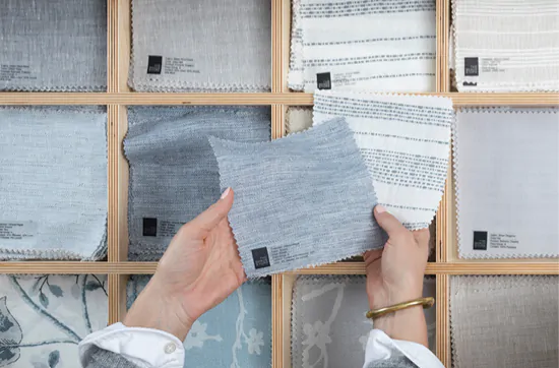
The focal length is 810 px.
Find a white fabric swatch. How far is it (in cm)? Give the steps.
Pixel: (397, 146)
Edges: (349, 92), (438, 204)
Apparent span = √((438 − 349)² + (204 − 92)²) = 143 px
True span ≈ 14.1 cm
Depth = focal length × true span / apparent span = 810 × 14.1 / 143 = 79.9 cm
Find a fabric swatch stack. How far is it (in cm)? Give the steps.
Pixel: (177, 166)
Edges: (130, 259), (220, 107)
Apparent span = √((220 − 130)² + (259 − 107)²) = 177 px
True span ≈ 18.1 cm
Depth = focal length × true span / apparent span = 810 × 18.1 / 177 = 82.8 cm
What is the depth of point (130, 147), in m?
0.82
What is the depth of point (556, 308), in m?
0.81
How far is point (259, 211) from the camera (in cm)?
77.3
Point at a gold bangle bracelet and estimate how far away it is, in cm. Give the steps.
Pixel: (400, 307)
Edges: (366, 315), (434, 299)
Apparent span = √((434 − 366)² + (315 − 299)²) = 70 px
True span ≈ 6.5 cm
Depth = focal length × true span / apparent span = 810 × 6.5 / 70 = 75.2 cm
